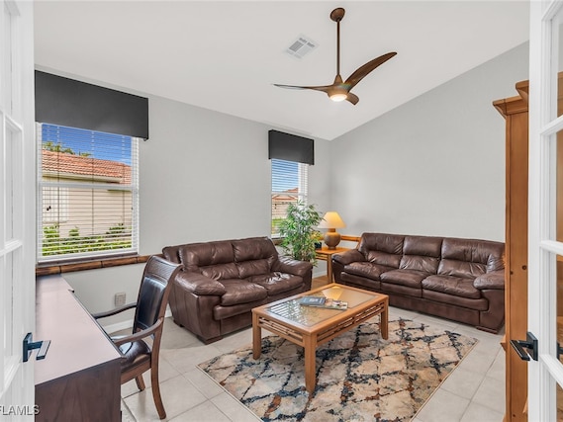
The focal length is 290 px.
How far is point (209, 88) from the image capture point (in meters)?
3.56

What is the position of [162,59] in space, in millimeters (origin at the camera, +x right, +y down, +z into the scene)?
(-1180, -1509, 2959)

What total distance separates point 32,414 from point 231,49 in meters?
3.06

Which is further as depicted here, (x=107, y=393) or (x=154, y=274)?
(x=154, y=274)

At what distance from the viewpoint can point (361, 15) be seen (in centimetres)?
279

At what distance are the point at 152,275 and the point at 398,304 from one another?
10.1ft

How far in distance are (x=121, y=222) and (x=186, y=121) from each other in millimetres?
1478

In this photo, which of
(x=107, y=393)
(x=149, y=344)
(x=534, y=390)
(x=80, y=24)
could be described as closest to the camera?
(x=534, y=390)

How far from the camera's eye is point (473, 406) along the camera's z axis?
1937 millimetres

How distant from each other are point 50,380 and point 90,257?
2.39m

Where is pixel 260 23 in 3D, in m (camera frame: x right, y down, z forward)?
(-0.19, -1.71, 2.68)

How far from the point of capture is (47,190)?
2900 millimetres

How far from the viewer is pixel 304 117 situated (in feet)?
15.2

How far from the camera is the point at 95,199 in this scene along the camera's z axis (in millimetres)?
3185

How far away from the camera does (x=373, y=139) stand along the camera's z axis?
516 centimetres

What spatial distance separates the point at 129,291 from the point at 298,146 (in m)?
3.33

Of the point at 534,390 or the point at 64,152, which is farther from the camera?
the point at 64,152

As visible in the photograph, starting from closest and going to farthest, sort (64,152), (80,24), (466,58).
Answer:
(80,24)
(64,152)
(466,58)

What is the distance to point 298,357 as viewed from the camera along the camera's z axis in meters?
2.60

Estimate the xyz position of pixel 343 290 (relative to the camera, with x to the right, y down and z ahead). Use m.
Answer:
(0.69, 0.88, 3.25)

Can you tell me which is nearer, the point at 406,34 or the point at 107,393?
the point at 107,393

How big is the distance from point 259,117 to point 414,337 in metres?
3.50

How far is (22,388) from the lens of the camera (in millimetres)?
820
